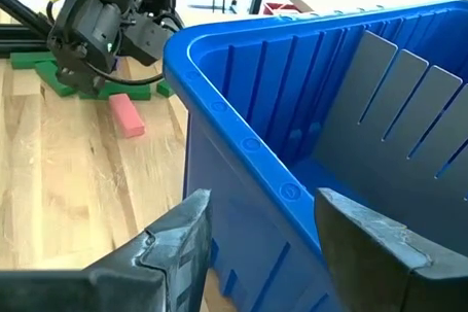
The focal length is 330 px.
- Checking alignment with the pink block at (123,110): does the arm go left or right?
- Going by the photo, left.
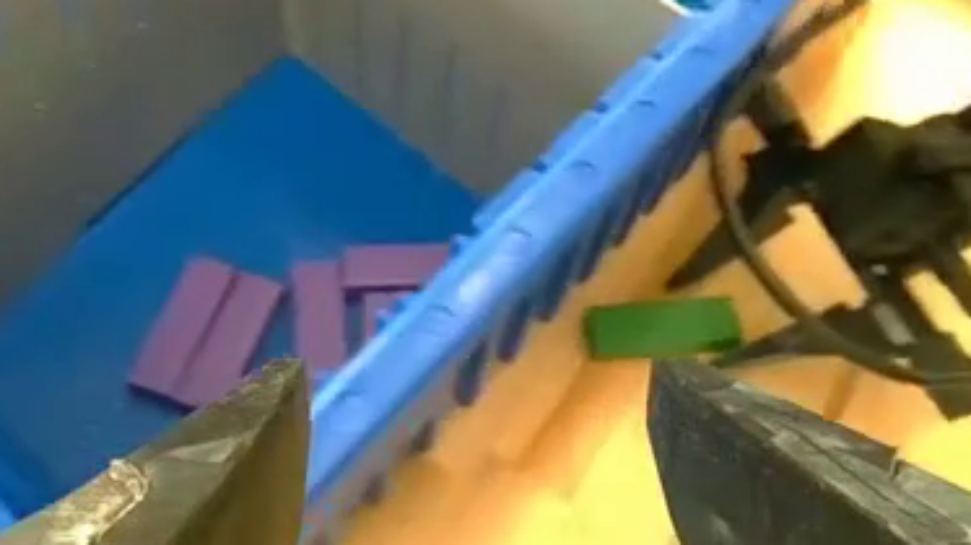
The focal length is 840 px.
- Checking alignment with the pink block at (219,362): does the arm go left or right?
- Going by the photo, left.
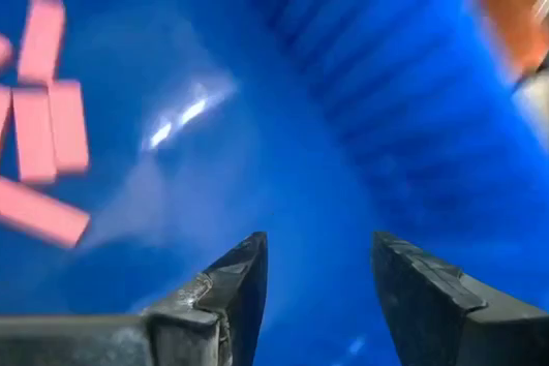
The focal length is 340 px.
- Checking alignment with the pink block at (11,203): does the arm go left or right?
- Going by the photo, left.
